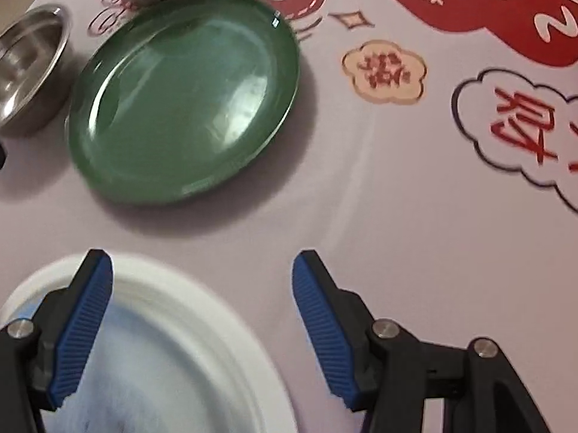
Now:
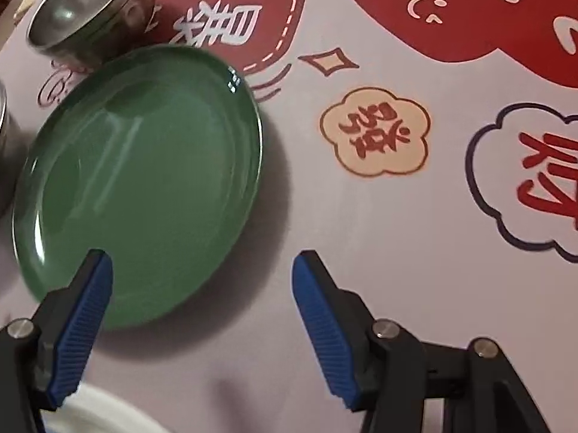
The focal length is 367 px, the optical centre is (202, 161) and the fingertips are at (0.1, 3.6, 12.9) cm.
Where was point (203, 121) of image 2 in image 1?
[254, 50]
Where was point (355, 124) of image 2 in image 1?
[369, 65]
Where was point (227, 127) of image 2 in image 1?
[273, 57]
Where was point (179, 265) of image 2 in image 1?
[223, 153]
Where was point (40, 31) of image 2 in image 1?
out of view
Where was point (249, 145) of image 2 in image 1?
[289, 72]
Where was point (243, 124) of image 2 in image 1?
[286, 56]
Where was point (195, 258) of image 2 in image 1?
[238, 147]
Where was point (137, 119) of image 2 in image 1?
[193, 46]
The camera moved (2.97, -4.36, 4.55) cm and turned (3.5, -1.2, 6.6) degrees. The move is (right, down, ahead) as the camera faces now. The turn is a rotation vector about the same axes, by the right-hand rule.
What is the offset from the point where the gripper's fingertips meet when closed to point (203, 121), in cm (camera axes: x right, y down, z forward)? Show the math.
Match in image 1: (254, 50)
Lens distortion: too large to triangulate
Depth ~ 20.3 cm
Right of the camera = (x - centre x) * depth / focal length = (203 - 202) * 20.3 / 367 = 0.1 cm
Down from the camera = (y - centre y) * depth / focal length = (121 - 161) * 20.3 / 367 = -2.2 cm
From the fingertips = (right, down, depth) - fingertips = (0.1, -2.2, 20.3) - (0.1, 3.6, 12.9) = (0.0, -5.8, 7.4) cm
Between the fingers? no
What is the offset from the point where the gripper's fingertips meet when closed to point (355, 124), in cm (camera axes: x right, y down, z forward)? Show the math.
Match in image 1: (369, 65)
Lens distortion: too large to triangulate
Depth ~ 17.2 cm
Right of the camera ~ 7.7 cm
Down from the camera ~ -1.8 cm
From the fingertips = (right, down, depth) - fingertips = (7.7, -1.8, 17.2) - (0.1, 3.6, 12.9) = (7.6, -5.4, 4.3) cm
Between the fingers? no
